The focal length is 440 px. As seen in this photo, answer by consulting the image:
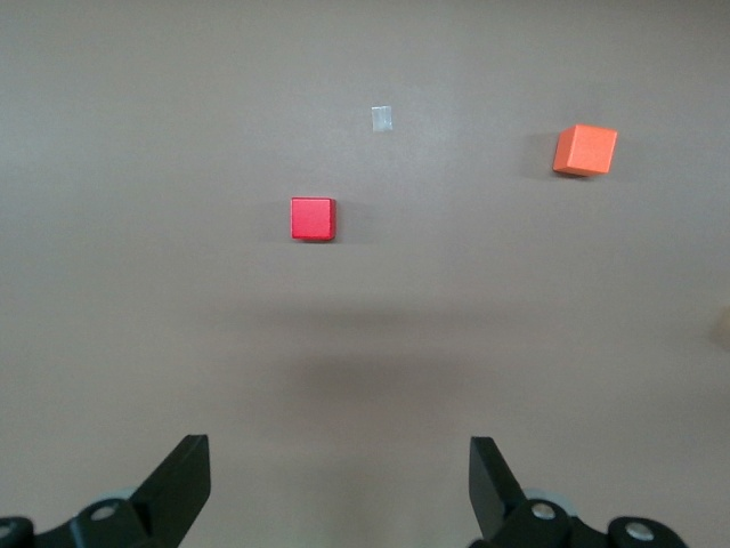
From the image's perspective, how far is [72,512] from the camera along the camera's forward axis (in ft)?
2.195

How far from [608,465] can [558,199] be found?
0.388m

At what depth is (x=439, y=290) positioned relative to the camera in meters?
0.590

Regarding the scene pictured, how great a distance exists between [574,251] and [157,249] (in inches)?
21.74

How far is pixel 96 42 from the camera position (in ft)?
1.795

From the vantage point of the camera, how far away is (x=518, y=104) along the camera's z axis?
0.545m

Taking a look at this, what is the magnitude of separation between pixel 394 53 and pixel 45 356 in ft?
2.077

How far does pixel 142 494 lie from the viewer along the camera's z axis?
4.54 inches

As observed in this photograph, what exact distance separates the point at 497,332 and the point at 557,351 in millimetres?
86

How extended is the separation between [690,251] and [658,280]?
53mm

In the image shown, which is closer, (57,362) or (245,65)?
(245,65)

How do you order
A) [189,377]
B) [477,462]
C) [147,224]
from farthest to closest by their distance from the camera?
1. [189,377]
2. [147,224]
3. [477,462]

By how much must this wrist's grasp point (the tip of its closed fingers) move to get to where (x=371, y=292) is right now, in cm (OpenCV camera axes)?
(1.4, -4.4, 42.9)

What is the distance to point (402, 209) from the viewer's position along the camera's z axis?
1.879ft

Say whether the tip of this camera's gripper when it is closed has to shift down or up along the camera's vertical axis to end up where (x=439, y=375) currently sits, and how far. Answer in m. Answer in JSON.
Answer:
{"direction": "down", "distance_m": 0.071}

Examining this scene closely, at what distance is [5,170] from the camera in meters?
0.579

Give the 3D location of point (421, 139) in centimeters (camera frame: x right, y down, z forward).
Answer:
(6.7, -17.5, 55.6)

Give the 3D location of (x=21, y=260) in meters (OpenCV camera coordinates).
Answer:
(-0.477, -0.025, 0.601)

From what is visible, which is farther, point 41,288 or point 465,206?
point 41,288

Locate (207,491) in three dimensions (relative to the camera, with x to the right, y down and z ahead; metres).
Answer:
(-0.058, 0.076, 0.156)

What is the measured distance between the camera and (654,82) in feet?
1.755

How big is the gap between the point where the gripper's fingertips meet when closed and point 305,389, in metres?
0.473

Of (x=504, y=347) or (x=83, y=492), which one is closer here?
(x=504, y=347)

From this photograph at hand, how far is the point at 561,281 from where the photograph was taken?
58.3 cm

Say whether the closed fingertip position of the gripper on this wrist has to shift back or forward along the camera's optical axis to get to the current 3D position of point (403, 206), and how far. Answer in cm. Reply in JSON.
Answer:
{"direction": "forward", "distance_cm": 40.8}

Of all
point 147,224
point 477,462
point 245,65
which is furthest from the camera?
point 147,224
